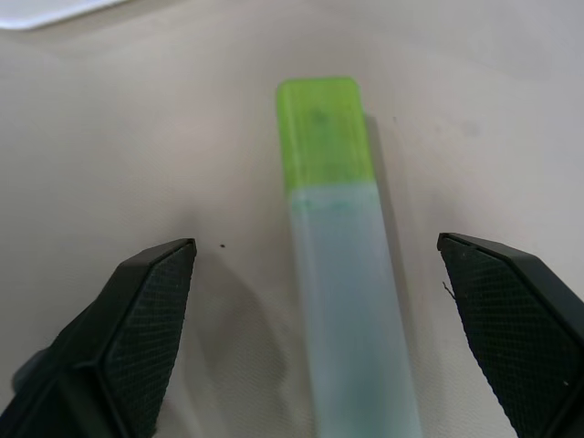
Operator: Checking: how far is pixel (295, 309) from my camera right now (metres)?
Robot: 0.101 metres
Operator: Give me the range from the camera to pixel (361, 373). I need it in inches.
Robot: 3.3 inches
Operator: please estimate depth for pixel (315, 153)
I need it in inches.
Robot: 3.7 inches
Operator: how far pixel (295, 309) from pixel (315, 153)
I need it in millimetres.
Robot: 43 millimetres
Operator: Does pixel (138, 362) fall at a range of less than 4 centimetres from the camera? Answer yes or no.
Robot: no
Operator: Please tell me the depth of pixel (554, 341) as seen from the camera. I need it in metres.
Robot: 0.059 metres
